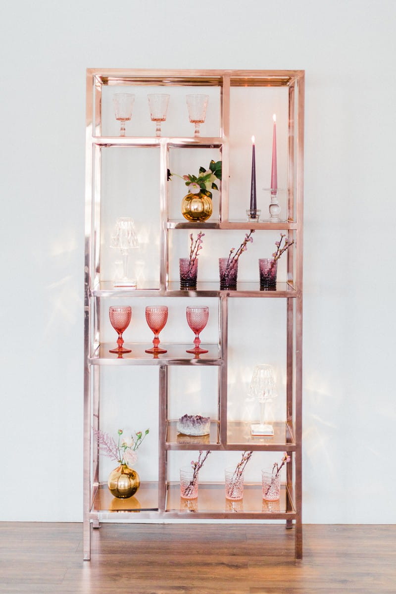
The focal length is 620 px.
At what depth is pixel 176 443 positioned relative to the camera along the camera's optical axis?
247cm

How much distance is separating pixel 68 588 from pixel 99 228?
143 centimetres

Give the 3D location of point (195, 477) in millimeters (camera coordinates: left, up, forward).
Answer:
(9, -740, 2559)

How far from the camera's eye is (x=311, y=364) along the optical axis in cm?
276

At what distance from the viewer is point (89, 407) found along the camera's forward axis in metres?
2.46

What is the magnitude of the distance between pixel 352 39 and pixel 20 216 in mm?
1621

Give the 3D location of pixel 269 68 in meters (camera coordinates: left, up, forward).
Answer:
(-0.30, 0.98, 2.67)

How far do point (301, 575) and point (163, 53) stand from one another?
2.17 m

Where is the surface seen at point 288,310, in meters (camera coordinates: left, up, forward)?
(-0.40, -0.06, 2.72)

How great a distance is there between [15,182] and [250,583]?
188 cm

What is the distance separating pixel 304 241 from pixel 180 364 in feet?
2.60

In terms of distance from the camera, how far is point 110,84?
2562 mm

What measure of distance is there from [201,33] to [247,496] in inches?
77.8

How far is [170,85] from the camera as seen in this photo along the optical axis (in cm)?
265

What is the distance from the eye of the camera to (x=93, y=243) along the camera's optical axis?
2482 millimetres

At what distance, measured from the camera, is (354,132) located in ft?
8.80

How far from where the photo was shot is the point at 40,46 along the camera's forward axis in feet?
8.79

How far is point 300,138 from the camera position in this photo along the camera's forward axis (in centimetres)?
239
